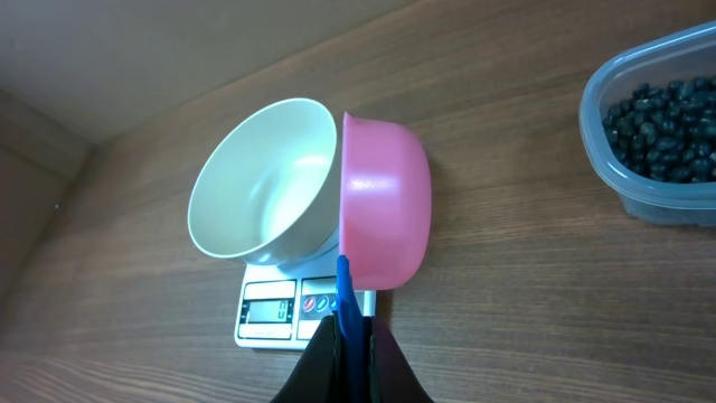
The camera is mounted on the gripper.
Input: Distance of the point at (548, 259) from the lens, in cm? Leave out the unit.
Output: 26.8
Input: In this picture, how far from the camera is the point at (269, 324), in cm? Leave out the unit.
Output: 34.3
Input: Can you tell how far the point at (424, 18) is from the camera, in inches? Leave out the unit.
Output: 19.2
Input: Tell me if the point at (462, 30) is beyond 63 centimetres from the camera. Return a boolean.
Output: False
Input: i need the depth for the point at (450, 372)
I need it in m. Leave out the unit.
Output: 0.264
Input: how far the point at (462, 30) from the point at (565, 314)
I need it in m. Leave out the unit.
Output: 0.344
